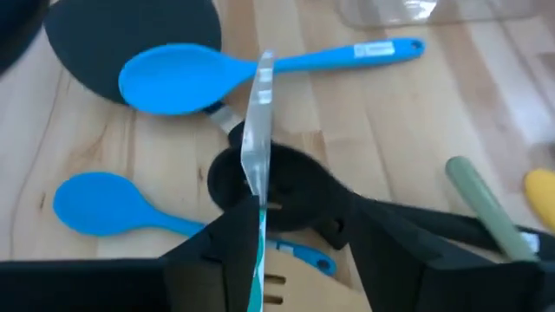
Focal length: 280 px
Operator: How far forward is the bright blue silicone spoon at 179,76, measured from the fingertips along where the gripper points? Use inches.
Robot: 5.4 in.
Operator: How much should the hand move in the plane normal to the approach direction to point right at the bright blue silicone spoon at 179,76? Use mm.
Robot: 90 mm to the left / 41 mm up.
